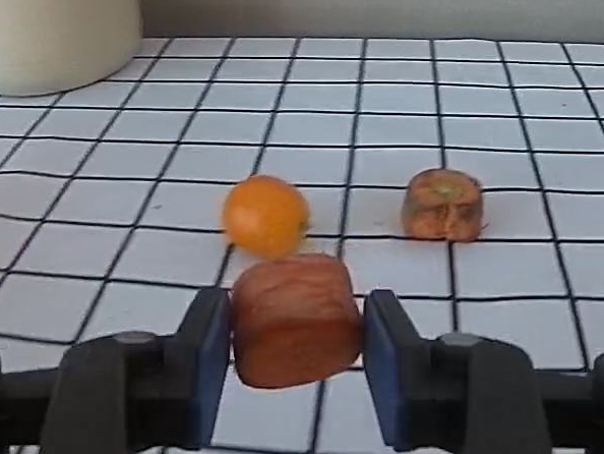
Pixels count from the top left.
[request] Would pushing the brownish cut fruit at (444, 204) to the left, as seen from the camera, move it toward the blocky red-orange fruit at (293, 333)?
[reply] yes
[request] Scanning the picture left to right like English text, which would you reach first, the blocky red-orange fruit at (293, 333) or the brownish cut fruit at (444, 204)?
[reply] the blocky red-orange fruit
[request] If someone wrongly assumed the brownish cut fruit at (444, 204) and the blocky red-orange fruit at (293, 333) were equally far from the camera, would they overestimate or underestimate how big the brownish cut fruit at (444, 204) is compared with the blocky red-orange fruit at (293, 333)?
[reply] underestimate
